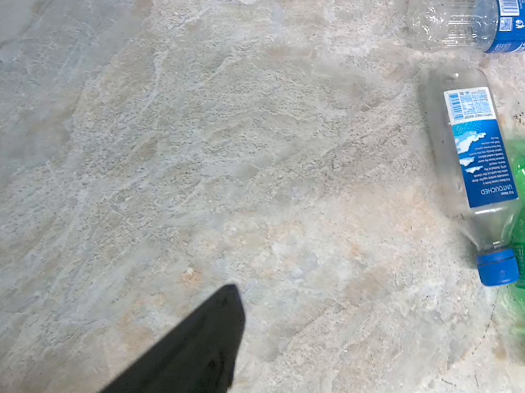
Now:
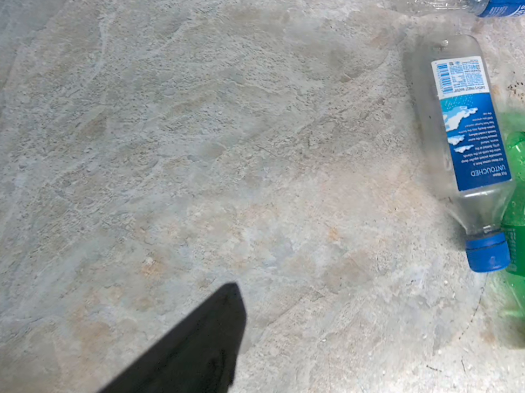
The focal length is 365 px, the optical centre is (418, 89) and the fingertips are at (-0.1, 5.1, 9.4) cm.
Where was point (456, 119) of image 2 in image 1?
[466, 143]
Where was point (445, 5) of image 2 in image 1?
[455, 42]
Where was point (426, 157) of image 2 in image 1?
[439, 180]
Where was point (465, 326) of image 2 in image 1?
[477, 342]
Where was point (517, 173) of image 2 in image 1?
[524, 195]
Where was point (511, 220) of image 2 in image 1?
[519, 237]
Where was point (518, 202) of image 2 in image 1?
out of view
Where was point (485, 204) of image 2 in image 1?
[494, 222]
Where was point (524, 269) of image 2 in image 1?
out of view
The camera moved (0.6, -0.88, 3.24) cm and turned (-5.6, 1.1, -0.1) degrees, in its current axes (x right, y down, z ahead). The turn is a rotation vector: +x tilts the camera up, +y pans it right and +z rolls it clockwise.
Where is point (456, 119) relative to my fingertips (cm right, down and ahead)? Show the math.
Same point in image 1: (466, 143)
Lens distortion: small, but non-square pixels can throw off triangulation
Estimated depth ≈ 26.0 cm
Right of the camera = (x - centre x) · depth / focal length = (456 - 418) · 26.0 / 365 = 2.7 cm
Down from the camera = (y - centre y) · depth / focal length = (119 - 89) · 26.0 / 365 = 2.1 cm
Offset = (right, down, depth) - fingertips = (2.7, 2.1, 26.0) - (-0.1, 5.1, 9.4) = (2.8, -3.0, 16.6) cm
Would the fingertips close on that exact spot? no
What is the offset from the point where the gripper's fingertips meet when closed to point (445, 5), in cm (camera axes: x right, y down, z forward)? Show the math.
Same point in image 1: (455, 42)
Lens distortion: small
Corrected for the turn = (455, 42) rotated by (5.6, -1.1, 0.1) degrees = (449, 5)
Shift in x = 449 - 445 = 4 px, too small to triangulate
Estimated depth ≈ 29.9 cm
Right of the camera ≈ 2.2 cm
Down from the camera ≈ -6.5 cm
Offset = (right, down, depth) - fingertips = (2.2, -6.5, 29.9) - (-0.1, 5.1, 9.4) = (2.3, -11.6, 20.5) cm
Would the fingertips close on that exact spot? no
